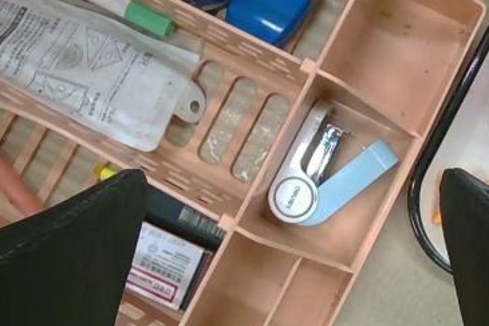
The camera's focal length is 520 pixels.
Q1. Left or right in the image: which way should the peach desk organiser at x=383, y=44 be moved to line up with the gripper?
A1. left

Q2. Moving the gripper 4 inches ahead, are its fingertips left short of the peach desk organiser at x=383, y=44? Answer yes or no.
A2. yes

